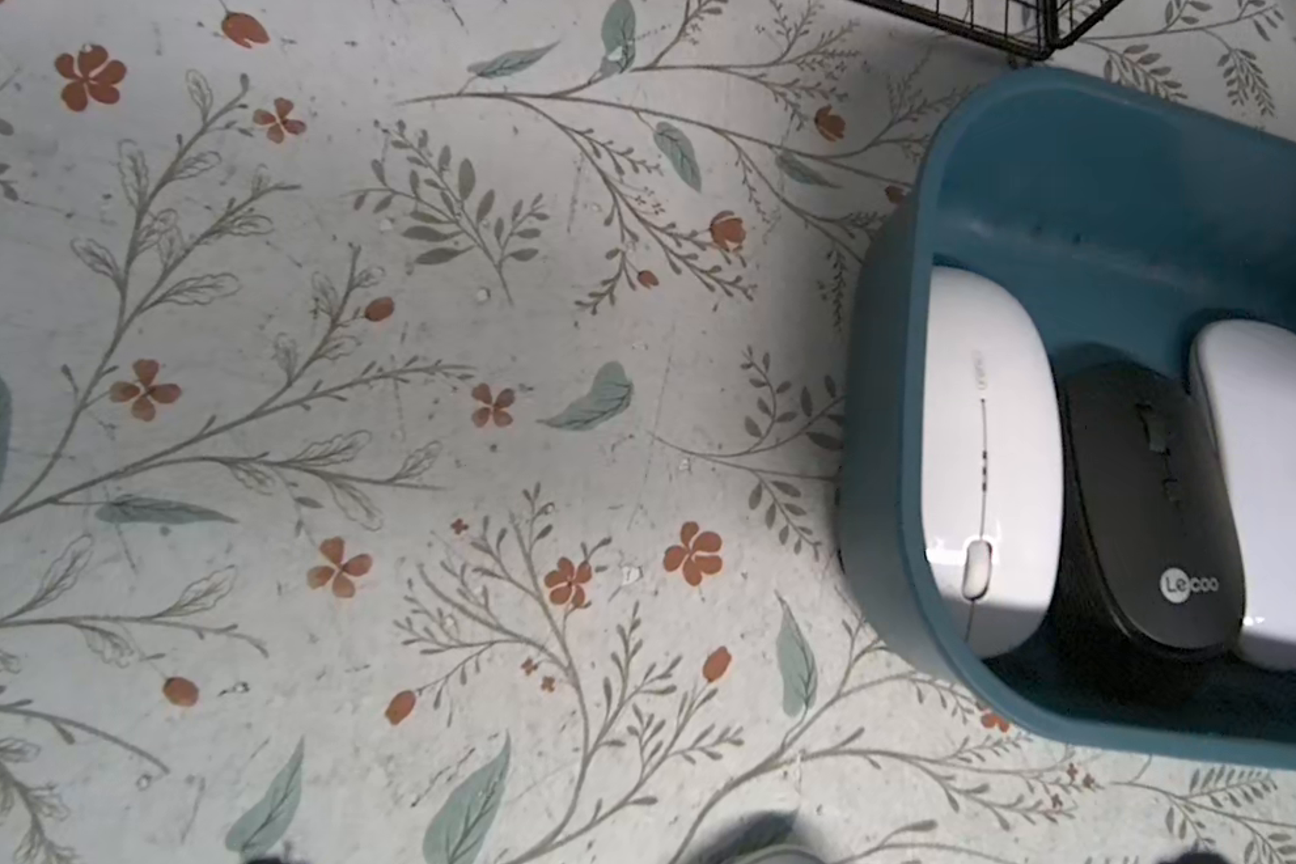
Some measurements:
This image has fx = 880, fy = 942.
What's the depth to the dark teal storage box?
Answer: roughly 0.285 metres
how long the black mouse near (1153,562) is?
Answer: roughly 0.084 metres
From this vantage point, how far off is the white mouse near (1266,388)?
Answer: roughly 0.293 metres
